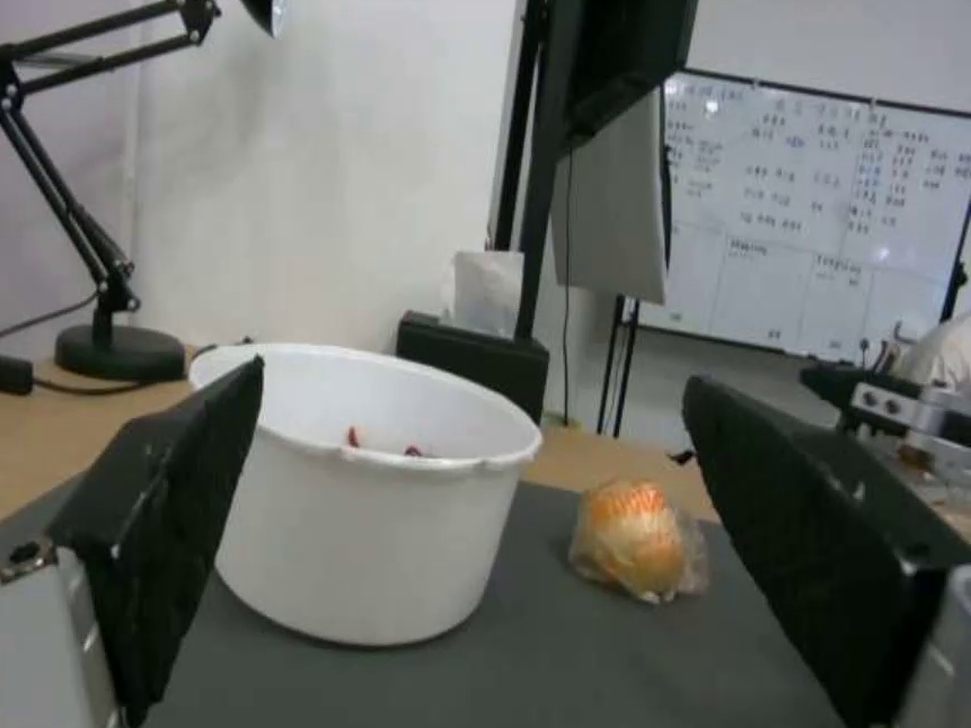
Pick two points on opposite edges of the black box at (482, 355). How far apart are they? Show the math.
Real size ≈ 19.9 cm
Edge pixels: (403, 317), (545, 386)
Size in the image = sqrt((545 - 403)^2 + (386 - 317)^2) = 158 px
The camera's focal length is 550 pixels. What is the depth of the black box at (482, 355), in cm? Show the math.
Distance = focal length * real size / size in the image = 550 * 19.9 / 158 = 69.3 cm
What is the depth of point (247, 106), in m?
0.81
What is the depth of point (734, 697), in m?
0.33
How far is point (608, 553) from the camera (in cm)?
40.9
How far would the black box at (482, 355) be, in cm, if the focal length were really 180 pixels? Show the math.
Distance = focal length * real size / size in the image = 180 * 19.9 / 158 = 22.7 cm
